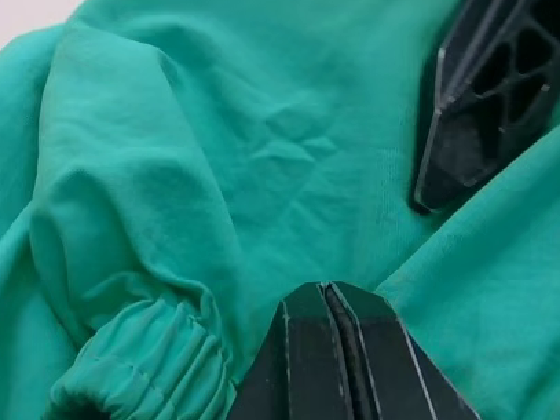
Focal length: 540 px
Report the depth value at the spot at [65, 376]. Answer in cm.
7.0 centimeters
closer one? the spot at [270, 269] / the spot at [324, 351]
the spot at [324, 351]
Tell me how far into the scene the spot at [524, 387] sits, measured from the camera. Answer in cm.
8.7 centimeters
